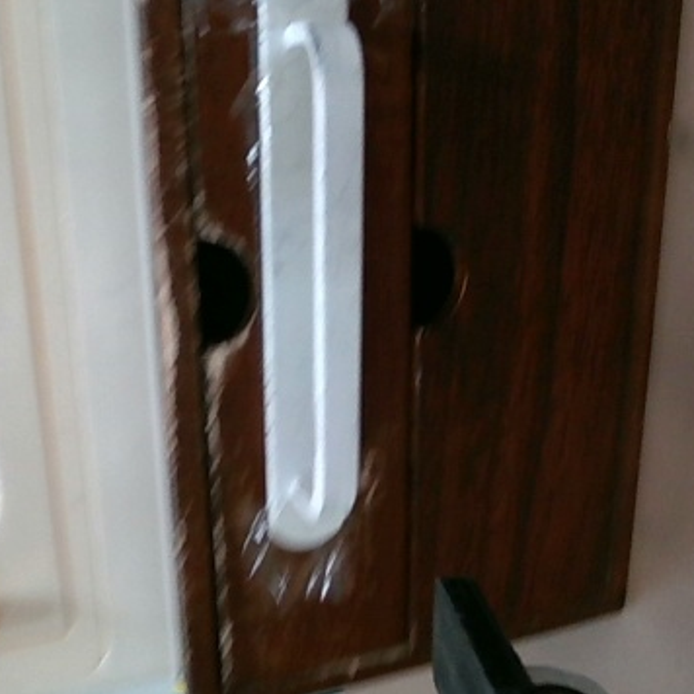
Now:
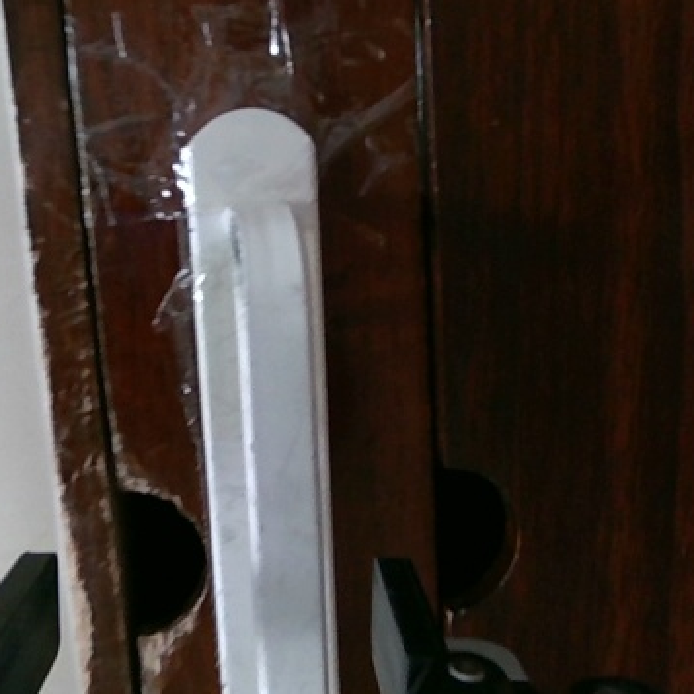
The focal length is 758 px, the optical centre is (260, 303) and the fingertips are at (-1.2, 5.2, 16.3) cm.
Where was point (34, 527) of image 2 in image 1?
[126, 270]
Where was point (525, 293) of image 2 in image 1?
[479, 103]
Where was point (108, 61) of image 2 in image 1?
out of view
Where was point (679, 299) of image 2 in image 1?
[572, 115]
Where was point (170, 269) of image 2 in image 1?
[243, 72]
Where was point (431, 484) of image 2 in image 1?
[410, 239]
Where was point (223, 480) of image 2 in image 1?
[277, 225]
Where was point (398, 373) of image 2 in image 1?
[391, 158]
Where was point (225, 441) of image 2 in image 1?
[280, 197]
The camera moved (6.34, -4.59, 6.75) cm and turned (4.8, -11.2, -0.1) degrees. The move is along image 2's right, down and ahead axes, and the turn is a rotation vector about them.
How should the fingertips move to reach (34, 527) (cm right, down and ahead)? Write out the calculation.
In image 1: (126, 270)
Lens distortion: small
With the camera's turn undone = (126, 270) rotated by (-4.8, 11.2, 0.1) degrees = (276, 334)
Disparity in x = 276 - 34 = 242 px
Pixels from centre = 276 - 260 = 16 px
Depth = (focal length * move right - pixels from centre * move ahead) / disparity = (758 * 6.34 - 16 * 6.75) / 242 = (4805.72 - 108) / 242 = 4697.72 / 242 = 19.4 cm
Right of the camera = (x - centre x) * depth / focal length = (34 - 260) * 19.4 / 758 = -5.8 cm
Down from the camera = (y - centre y) * depth / focal length = (527 - 303) * 19.4 / 758 = 5.7 cm
Offset = (right, down, depth) - fingertips = (-5.8, 5.7, 19.4) - (-1.2, 5.2, 16.3) = (-4.6, 0.5, 3.1) cm
Between the fingers? no
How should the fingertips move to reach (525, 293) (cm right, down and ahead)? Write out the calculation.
In image 1: (479, 103)
Lens distortion: small
With the camera's turn undone = (479, 103) rotated by (-4.8, 11.2, 0.1) degrees = (646, 157)
Disparity in y = 157 - 293 = -136 px
Pixels from centre = 157 - 303 = -146 px
Depth = (focal length * move down - pixels from centre * move ahead) / disparity = (758 * (-4.59) - (-146) * 6.75) / (-136) = (-3479.22 - (-985.5)) / (-136) = -2493.72 / (-136) = 18.3 cm
Right of the camera = (x - centre x) * depth / focal length = (525 - 260) * 18.3 / 758 = 6.4 cm
Down from the camera = (y - centre y) * depth / focal length = (293 - 303) * 18.3 / 758 = -0.2 cm
Offset = (right, down, depth) - fingertips = (6.4, -0.2, 18.3) - (-1.2, 5.2, 16.3) = (7.6, -5.4, 2.0) cm
Between the fingers? no
